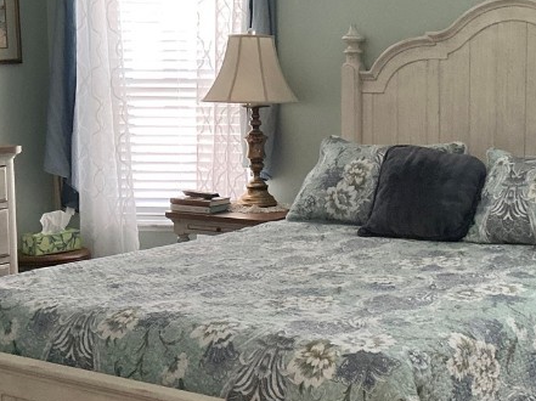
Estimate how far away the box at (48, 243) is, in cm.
484.5
